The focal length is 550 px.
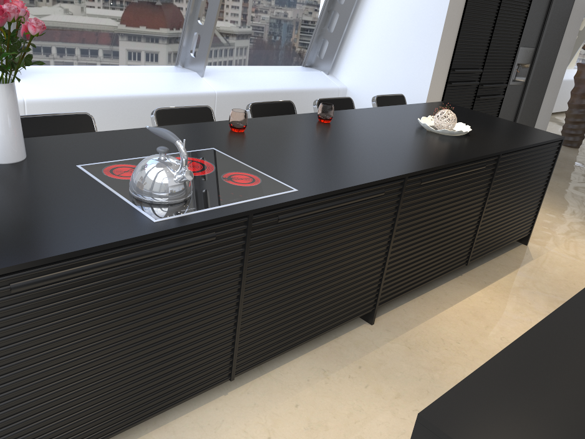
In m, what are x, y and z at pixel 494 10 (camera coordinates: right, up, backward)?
(1.93, 2.00, -5.28)

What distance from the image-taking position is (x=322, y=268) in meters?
2.40

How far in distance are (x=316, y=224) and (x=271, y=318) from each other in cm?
43

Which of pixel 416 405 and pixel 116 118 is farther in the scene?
pixel 116 118

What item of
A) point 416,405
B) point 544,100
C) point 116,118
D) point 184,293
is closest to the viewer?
point 184,293

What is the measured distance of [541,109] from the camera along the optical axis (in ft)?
22.5

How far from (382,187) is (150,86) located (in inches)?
102

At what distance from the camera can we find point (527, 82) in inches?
248

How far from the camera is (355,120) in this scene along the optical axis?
3441 millimetres

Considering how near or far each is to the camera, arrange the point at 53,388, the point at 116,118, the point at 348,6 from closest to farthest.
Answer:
the point at 53,388
the point at 116,118
the point at 348,6

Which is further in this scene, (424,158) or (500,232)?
(500,232)

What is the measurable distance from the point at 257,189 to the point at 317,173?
370mm

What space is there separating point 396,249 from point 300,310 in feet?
2.24

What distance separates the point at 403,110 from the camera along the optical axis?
3.94 metres

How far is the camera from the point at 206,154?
95.8 inches

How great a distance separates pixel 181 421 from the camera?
7.02ft

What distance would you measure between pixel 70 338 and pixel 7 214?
0.42m

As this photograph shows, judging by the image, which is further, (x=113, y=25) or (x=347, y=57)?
(x=347, y=57)

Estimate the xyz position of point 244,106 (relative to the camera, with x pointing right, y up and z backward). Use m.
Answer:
(-0.43, 1.01, -4.96)

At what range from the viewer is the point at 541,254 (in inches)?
160

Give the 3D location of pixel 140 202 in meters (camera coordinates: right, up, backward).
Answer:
(-0.51, 0.06, -1.87)

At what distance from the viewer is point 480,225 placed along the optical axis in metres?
3.42

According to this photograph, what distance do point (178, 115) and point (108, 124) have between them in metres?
1.25
